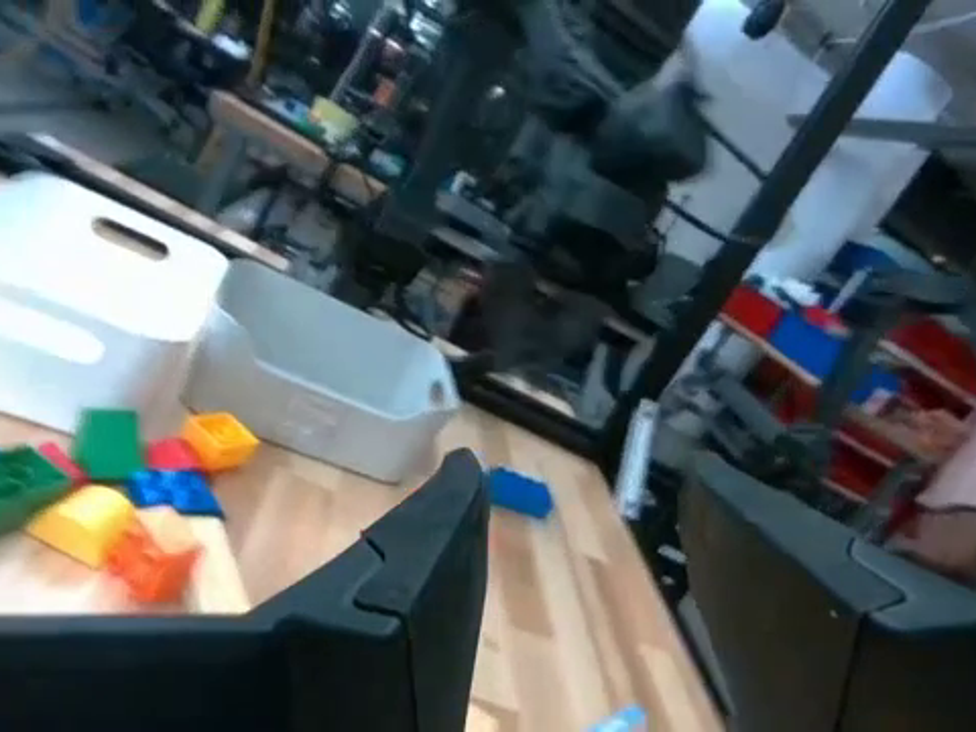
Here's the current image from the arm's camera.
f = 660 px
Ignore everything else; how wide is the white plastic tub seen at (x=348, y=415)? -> 183 millimetres
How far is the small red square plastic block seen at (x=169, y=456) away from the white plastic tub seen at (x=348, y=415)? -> 132 millimetres
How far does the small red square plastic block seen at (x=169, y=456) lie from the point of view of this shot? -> 389 millimetres
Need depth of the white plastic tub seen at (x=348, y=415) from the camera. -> 493 millimetres
